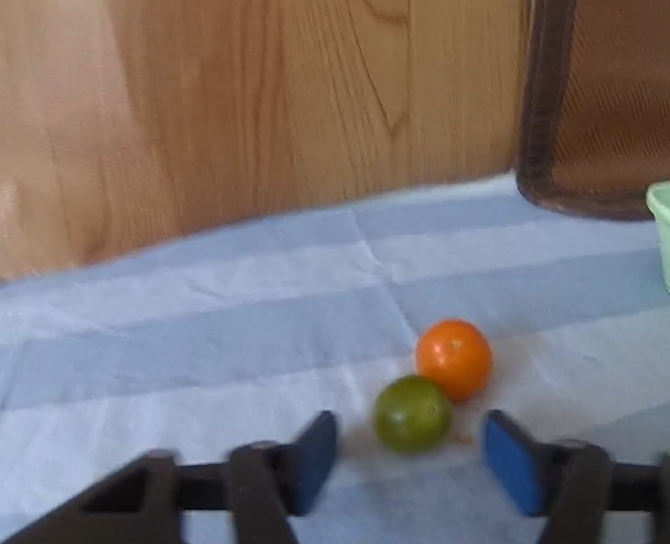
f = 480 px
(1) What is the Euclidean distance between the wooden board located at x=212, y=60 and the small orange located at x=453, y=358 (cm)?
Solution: 25.4 cm
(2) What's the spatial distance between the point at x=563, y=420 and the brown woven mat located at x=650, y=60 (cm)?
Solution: 35.0 cm
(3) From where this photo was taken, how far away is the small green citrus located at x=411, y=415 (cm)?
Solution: 14.9 cm
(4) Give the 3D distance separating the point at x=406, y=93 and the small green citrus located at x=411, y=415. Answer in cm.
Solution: 26.0 cm
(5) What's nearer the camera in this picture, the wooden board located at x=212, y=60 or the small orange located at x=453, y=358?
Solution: the small orange
